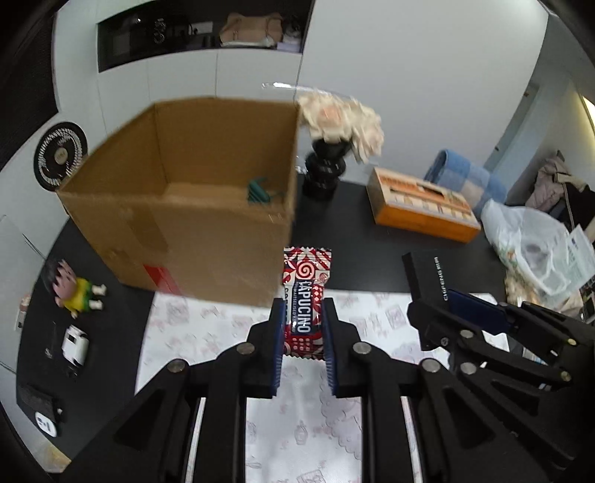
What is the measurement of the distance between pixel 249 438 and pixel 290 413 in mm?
70

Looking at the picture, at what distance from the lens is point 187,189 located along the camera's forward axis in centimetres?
44.6

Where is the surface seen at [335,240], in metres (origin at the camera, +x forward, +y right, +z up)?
(0.448, 0.065, 0.009)

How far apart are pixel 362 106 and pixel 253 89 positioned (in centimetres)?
83.7

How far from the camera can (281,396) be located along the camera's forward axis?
26.4 cm

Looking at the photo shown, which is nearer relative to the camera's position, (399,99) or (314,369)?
(314,369)

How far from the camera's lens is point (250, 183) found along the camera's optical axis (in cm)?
39.9

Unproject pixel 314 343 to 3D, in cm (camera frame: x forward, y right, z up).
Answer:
(10.9, 0.6, -5.0)

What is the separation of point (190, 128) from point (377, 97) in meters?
1.017

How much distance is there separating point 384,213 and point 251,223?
1.212ft

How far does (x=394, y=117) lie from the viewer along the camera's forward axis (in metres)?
1.045

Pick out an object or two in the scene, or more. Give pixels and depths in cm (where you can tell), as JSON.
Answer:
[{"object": "patterned mat", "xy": [208, 334], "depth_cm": 29.7}, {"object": "open cardboard box", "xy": [193, 238], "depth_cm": 19.8}, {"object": "orange carton", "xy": [420, 204], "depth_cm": 47.4}, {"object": "small doll", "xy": [73, 290]}, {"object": "plastic bag", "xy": [536, 245]}, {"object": "black Chifeng box", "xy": [428, 275]}]

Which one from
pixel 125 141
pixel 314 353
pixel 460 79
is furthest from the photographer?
pixel 460 79

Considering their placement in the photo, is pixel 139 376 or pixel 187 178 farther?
pixel 187 178

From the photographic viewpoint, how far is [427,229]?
1.667ft

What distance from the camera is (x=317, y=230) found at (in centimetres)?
45.6

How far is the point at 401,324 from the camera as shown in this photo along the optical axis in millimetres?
360

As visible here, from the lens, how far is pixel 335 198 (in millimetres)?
528
